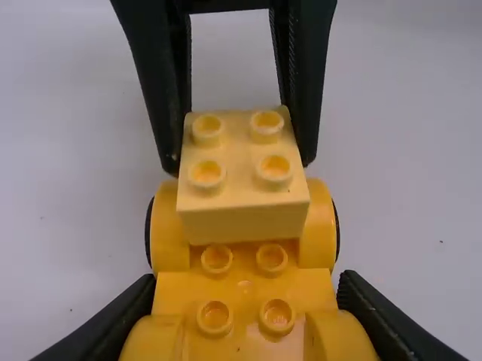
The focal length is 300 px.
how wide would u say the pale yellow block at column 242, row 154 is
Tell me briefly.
Somewhere near 3.2cm.
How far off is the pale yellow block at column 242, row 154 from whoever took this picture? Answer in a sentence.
The camera is 8.0cm from the pale yellow block at column 242, row 154.
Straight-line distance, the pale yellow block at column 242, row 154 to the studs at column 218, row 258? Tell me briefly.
roughly 3.2cm
